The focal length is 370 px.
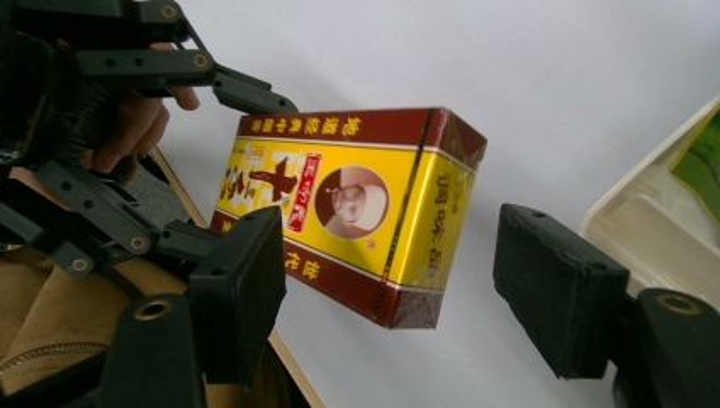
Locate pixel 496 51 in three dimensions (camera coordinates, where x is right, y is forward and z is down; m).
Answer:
(0.097, 0.259, -0.107)

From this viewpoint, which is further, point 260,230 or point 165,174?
point 165,174

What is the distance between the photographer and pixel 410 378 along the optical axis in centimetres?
21.5

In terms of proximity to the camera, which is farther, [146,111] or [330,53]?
[330,53]

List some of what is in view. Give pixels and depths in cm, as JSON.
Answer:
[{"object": "box", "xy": [357, 208], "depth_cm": 11.1}]

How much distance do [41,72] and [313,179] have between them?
0.11 m

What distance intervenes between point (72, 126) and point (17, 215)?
3.9 centimetres

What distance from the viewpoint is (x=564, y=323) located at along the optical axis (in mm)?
71

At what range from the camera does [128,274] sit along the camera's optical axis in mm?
332

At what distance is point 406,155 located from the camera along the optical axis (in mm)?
102

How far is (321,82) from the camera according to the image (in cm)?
29.9

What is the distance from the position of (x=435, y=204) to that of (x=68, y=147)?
0.487 feet

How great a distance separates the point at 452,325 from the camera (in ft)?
0.71

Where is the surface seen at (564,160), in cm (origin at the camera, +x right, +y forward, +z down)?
(12.5, 22.4, -2.6)

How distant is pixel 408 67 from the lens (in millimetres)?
278

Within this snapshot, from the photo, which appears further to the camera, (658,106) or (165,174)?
(165,174)

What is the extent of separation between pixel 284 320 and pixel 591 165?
217 mm

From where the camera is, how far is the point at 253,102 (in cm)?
15.5
